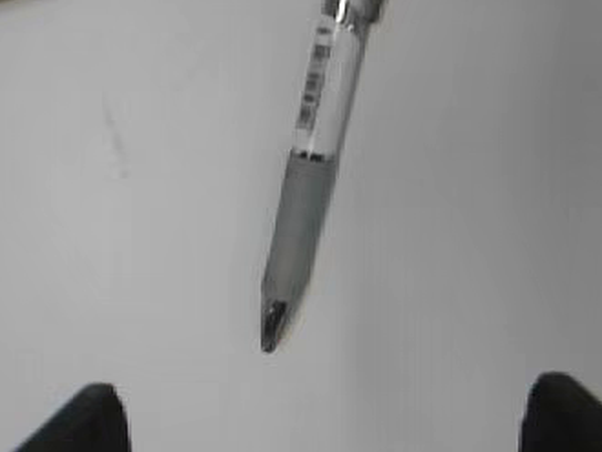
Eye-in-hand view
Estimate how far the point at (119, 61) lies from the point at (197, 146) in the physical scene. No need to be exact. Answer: 28 millimeters
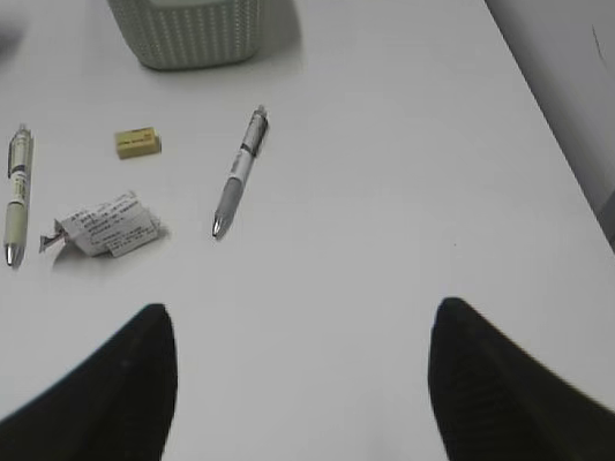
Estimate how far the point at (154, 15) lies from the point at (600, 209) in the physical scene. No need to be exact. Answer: 401 millimeters
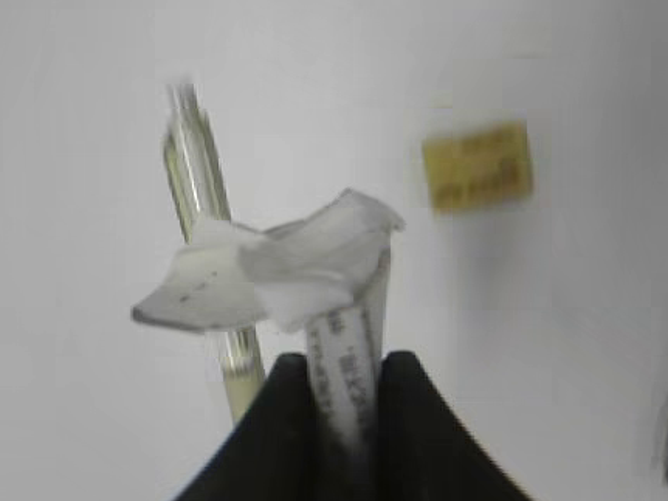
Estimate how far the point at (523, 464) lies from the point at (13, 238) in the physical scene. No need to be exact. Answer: 203 millimeters
